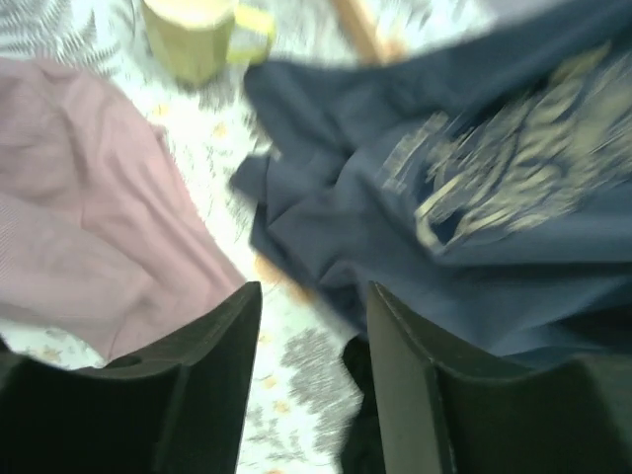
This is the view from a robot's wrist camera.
### hey, quick one: which side does the pink fabric at (111, 259) need to scoot toward to be centred horizontally in the picture?
Right.

### If the robot picked up the cream mug, which way would it have to carry it in the image to reach the pink fabric at (111, 259), down or up?
Down.

### Tell me: which way should the gripper move sideways to line up with the cream mug, left or right?
Left.

